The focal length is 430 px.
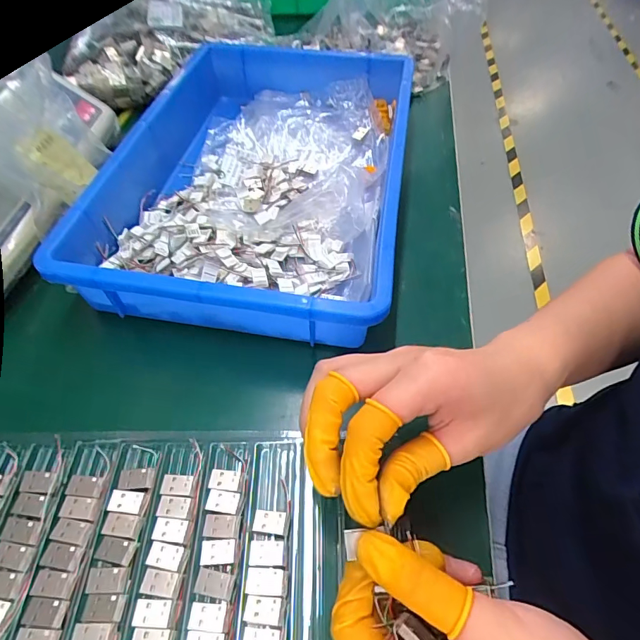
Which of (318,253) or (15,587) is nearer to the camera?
(15,587)

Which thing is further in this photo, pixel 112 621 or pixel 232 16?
pixel 232 16

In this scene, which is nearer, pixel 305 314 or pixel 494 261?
pixel 305 314

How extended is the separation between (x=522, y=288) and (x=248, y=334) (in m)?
1.609

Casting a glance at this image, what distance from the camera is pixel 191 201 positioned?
397 mm

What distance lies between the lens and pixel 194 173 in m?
0.436

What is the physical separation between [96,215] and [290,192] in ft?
0.551

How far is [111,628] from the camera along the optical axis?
8.49 inches

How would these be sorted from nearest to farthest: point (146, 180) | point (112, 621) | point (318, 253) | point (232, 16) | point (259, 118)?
point (112, 621) < point (318, 253) < point (146, 180) < point (259, 118) < point (232, 16)

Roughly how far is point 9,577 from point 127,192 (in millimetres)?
303

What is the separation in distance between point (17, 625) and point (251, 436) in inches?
5.81

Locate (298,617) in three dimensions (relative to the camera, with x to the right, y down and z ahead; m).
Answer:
(-0.011, 0.153, 0.222)

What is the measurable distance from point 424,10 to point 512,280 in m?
1.397

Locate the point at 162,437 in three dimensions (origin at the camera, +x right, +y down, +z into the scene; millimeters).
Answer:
(-102, 76, 278)

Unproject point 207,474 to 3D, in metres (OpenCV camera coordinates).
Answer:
(-0.069, 0.094, 0.262)

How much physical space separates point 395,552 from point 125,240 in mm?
318

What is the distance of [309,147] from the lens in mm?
455

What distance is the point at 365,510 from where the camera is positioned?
18.7 centimetres

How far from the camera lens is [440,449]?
0.670 ft

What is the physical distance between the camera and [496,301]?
5.509 feet

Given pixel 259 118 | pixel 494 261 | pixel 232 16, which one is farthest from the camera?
pixel 494 261

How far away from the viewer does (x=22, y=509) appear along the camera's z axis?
9.77 inches

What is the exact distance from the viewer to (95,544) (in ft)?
0.784
